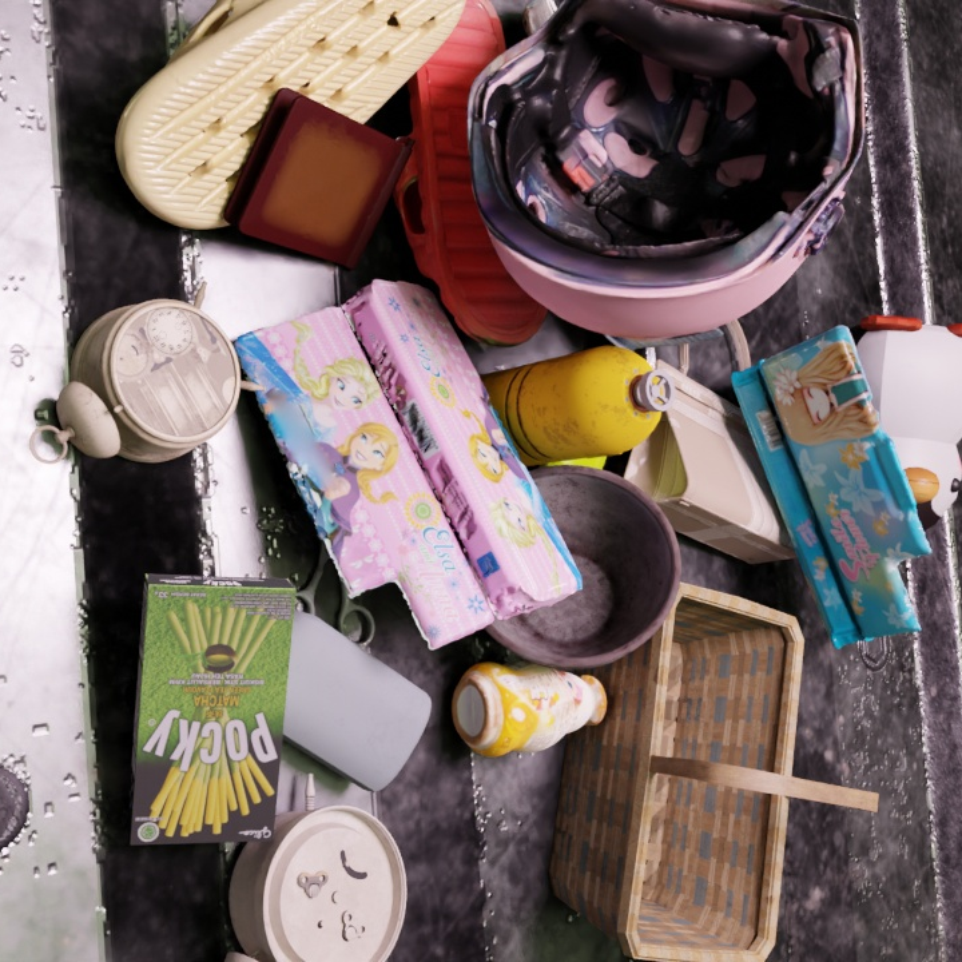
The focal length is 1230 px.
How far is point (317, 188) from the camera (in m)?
0.747
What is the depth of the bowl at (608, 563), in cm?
83.6
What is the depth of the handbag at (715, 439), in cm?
96.8
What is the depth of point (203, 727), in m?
0.673
